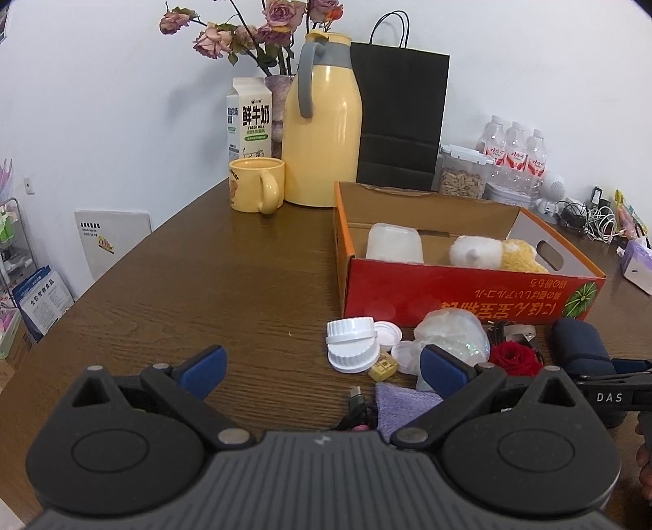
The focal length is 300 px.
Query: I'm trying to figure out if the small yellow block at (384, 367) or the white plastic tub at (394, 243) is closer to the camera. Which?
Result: The small yellow block, it seems.
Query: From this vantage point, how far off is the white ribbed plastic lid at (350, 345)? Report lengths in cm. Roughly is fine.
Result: Roughly 22 cm.
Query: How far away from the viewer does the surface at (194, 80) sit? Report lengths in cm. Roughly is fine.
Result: Roughly 64 cm.
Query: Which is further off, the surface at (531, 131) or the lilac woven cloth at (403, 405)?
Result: The surface at (531, 131), it's more distant.
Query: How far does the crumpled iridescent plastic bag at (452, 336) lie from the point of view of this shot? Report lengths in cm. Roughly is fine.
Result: I'd say 19 cm.
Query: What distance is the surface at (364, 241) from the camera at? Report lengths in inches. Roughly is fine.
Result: I'd say 16 in.
